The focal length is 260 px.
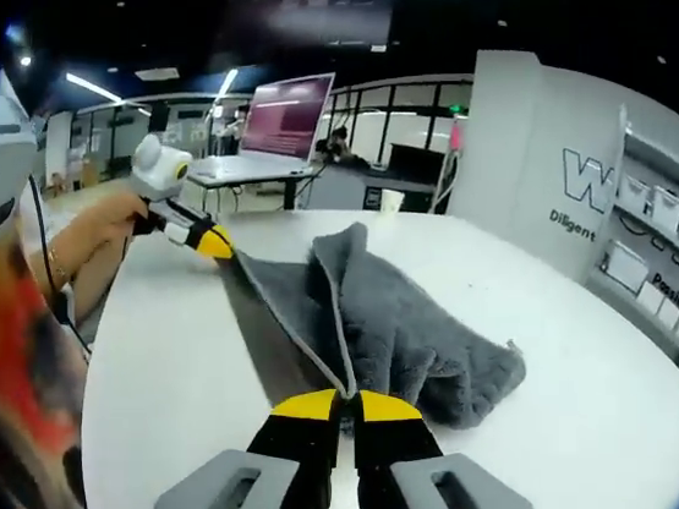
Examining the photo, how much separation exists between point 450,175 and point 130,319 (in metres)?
2.864

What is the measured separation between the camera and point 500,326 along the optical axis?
342mm

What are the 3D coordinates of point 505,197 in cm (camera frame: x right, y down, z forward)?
(168.3, -60.6, 219.4)

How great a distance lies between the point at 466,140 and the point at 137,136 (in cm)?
641.6

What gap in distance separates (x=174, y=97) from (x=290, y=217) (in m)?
6.234

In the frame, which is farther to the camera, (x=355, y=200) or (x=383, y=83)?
(x=383, y=83)

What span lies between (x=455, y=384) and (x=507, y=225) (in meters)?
2.643

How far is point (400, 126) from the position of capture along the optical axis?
3.951 m

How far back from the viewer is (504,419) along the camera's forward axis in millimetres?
182

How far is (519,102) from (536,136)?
40.3 cm

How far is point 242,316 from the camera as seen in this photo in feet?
0.917

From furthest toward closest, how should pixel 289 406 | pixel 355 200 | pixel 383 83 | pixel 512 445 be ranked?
pixel 383 83
pixel 355 200
pixel 512 445
pixel 289 406

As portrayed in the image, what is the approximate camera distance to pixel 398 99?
12.788 feet

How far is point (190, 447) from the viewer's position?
12.6cm

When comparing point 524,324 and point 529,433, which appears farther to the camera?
point 524,324

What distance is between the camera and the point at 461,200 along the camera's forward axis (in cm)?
255.1

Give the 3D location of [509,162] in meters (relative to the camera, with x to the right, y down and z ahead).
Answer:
(1.706, -0.963, 2.082)

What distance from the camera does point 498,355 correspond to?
0.761 ft

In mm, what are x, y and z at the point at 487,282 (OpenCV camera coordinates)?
(320, 55, 491)

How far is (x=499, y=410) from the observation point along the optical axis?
0.193 m

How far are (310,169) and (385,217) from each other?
340mm

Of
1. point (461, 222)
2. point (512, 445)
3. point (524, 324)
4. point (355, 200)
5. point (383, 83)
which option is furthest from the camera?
point (383, 83)

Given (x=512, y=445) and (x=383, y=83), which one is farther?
(x=383, y=83)
